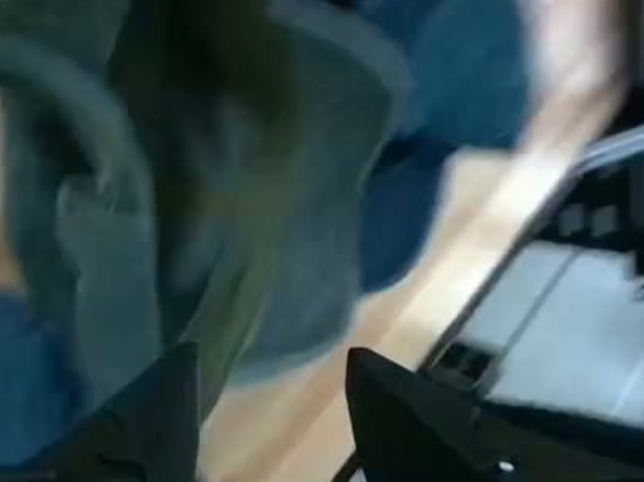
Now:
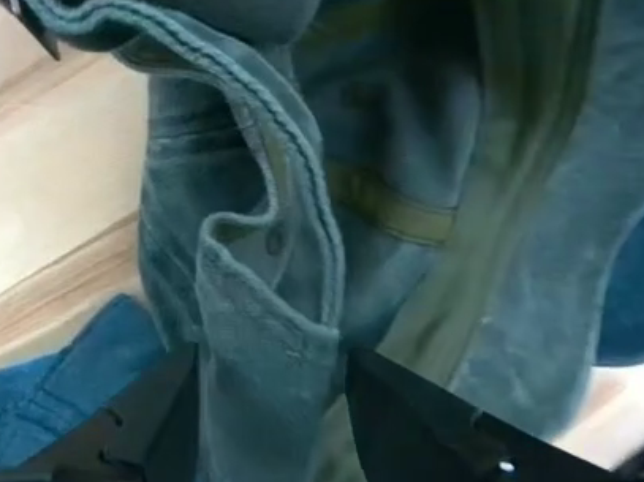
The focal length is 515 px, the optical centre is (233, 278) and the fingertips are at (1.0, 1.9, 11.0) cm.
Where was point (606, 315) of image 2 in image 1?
[362, 253]
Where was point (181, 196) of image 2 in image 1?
[34, 191]
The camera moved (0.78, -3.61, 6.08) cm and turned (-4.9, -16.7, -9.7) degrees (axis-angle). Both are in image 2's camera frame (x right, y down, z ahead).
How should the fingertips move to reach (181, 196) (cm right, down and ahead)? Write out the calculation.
Same point in image 1: (34, 191)
Lens distortion: small
With the camera's turn undone = (34, 191) rotated by (4.9, 16.7, 9.7) degrees = (210, 133)
Disparity in y = 133 - 196 = -63 px
Pixels from centre = 133 - 278 = -145 px
Depth = (focal length · move down - pixels from centre · move ahead) / disparity = (515 · (-3.61) - (-145) · 6.08) / (-63) = (-1859.15 - (-881.6)) / (-63) = -977.55 / (-63) = 15.5 cm
Right of the camera = (x - centre x) · depth / focal length = (181 - 233) · 15.5 / 515 = -1.6 cm
Down from the camera = (y - centre y) · depth / focal length = (196 - 278) · 15.5 / 515 = -2.5 cm
Offset = (right, down, depth) - fingertips = (-1.6, -2.5, 15.5) - (1.0, 1.9, 11.0) = (-2.6, -4.4, 4.5) cm
Between the fingers? no
